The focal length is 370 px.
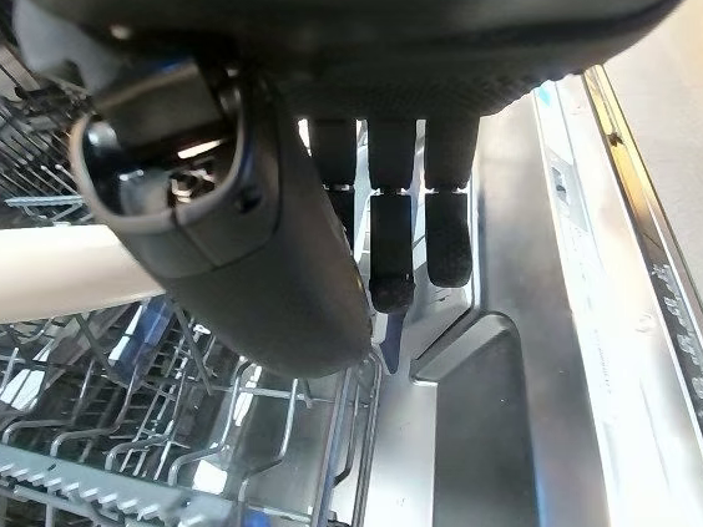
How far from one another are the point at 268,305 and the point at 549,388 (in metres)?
0.125

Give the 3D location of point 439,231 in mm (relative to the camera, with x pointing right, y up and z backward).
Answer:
(31, 11, -130)

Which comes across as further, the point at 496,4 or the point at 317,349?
the point at 317,349

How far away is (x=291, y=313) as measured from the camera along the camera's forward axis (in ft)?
0.247

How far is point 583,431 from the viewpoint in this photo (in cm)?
12.8

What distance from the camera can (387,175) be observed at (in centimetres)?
13.0

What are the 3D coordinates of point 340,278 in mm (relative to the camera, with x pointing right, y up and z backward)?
(-2, -3, -82)

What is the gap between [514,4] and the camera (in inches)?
1.75

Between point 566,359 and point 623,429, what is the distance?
1.14 inches

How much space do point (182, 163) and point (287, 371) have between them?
5.8 cm

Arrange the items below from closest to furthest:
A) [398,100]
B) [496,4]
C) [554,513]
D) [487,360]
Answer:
1. [496,4]
2. [398,100]
3. [554,513]
4. [487,360]

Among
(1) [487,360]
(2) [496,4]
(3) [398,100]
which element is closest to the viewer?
(2) [496,4]

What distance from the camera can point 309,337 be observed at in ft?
0.276

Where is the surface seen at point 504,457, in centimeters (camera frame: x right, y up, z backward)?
(6.0, -7.7, -14.6)

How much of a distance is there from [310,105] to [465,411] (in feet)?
0.500

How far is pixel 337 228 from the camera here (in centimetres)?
8.0

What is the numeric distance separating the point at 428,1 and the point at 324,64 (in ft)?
0.057

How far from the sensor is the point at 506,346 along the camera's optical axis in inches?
6.64

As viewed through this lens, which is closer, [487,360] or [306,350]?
[306,350]

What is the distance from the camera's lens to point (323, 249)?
73mm

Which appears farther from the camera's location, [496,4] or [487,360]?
[487,360]

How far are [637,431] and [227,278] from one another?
14.4cm

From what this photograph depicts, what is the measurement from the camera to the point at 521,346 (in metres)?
0.162
